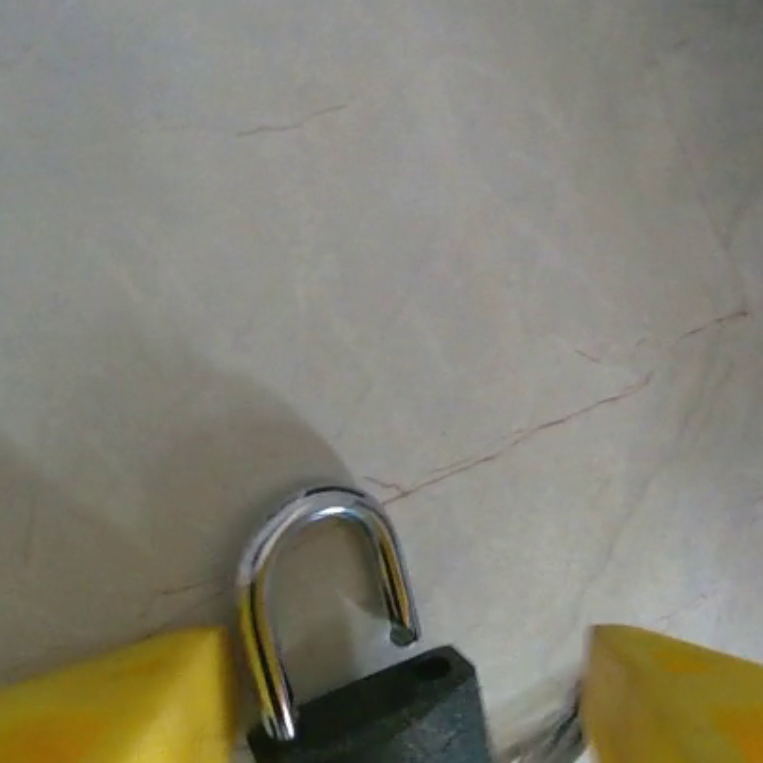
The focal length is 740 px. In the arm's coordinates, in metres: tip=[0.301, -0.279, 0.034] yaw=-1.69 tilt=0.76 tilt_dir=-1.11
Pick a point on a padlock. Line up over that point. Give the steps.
Padlock: at (372, 752)
Spot straight below the gripper: (336, 631)
Gap right in the picture ≈ -0.005 m, after correcting for the viewing angle (in raw pixels, the point is right of the landing spot)
Gap up in the picture ≈ -0.011 m
Picture right, in the arm's axes = (cos(yaw), sin(yaw)) = (cos(-1.69), sin(-1.69)) = (-0.119, -0.993)
Picture up, in the arm's axes = (-sin(yaw), cos(yaw)) = (0.993, -0.119)
Move = gap right × picture right + gap up × picture up = -0.005 × (-0.119, -0.993) + (-0.011) × (0.993, -0.119) = (-0.010, 0.006) m
Goal = tip + move = (0.301, -0.279) + (-0.010, 0.006) = (0.291, -0.273) m
Length of the move = √((-0.010)² + 0.006²) = 0.012 m
Lined up already (within 0.02 m)? 0.012 < 0.02, so yes
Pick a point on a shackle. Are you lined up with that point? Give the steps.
Shackle: at (321, 566)
Spot straight below the gripper: (336, 631)
Gap right in the picture ≈ -0.003 m
Gap up in the picture ≈ 0.010 m
Picture right, in the arm's axes = (cos(yaw), sin(yaw)) = (cos(-1.69), sin(-1.69)) = (-0.119, -0.993)
Picture up, in the arm's axes = (-sin(yaw), cos(yaw)) = (0.993, -0.119)
Move = gap right × picture right + gap up × picture up = -0.003 × (-0.119, -0.993) + 0.010 × (0.993, -0.119) = (0.010, 0.002) m
Goal = tip + move = (0.301, -0.279) + (0.010, 0.002) = (0.311, -0.277) m
Length of the move = √(0.010² + 0.002²) = 0.010 m
Lined up (within 0.02 m)? 0.010 < 0.02, so yes
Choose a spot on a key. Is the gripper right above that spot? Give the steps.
Key: at (545, 760)
Spot straight below the gripper: (336, 631)
Gap right in the picture ≈ 0.045 m
Gap up in the picture ≈ -0.037 m
Picture right, in the arm's axes = (cos(yaw), sin(yaw)) = (cos(-1.69), sin(-1.69)) = (-0.119, -0.993)
Picture up, in the arm's axes = (-sin(yaw), cos(yaw)) = (0.993, -0.119)
Move = gap right × picture right + gap up × picture up = 0.045 × (-0.119, -0.993) + (-0.037) × (0.993, -0.119) = (-0.042, -0.040) m
Goal = tip + move = (0.301, -0.279) + (-0.042, -0.040) = (0.259, -0.319) m
Length of the move = √((-0.042)² + (-0.040)²) = 0.058 m
Lined up (within 0.02 m)? 0.058 ≥ 0.02, so no
